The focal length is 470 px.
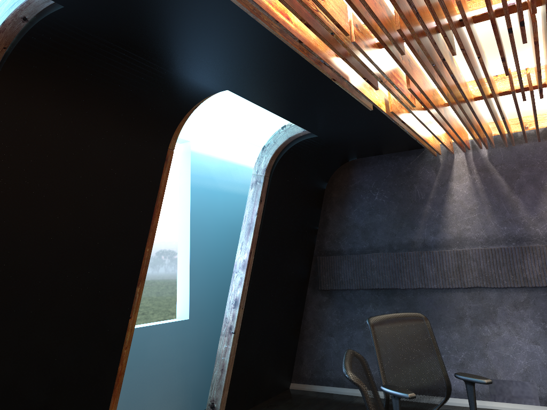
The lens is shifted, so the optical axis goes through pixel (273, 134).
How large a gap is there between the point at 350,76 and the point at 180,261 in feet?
11.8

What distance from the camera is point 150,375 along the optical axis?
5.01 m

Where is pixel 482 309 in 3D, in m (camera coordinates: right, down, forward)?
(2.45, 2.05, 5.49)

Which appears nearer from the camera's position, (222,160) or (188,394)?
(188,394)

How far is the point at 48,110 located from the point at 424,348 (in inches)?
125

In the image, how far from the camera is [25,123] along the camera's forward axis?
299 cm

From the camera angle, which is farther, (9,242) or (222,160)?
(222,160)

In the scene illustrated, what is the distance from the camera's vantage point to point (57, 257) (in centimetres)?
327

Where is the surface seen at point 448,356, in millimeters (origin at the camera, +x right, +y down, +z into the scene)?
(2076, 2631, 5560)

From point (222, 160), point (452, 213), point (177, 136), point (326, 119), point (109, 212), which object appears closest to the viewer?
point (109, 212)

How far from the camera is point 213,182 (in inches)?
258

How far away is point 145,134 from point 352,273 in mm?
3778

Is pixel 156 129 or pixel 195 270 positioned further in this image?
pixel 195 270

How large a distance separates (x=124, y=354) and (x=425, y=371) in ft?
7.85

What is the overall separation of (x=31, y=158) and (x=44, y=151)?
0.09 m

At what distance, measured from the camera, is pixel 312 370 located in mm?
6349

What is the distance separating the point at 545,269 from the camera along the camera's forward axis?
17.2 ft

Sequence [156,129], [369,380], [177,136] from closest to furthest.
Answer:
[369,380]
[156,129]
[177,136]

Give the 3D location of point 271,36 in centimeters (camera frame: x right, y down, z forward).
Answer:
(-2, -63, 301)

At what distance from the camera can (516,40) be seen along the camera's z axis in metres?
4.39

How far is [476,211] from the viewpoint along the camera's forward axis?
575cm

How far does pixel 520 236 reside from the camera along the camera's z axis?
5456 millimetres

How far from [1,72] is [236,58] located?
1467 mm
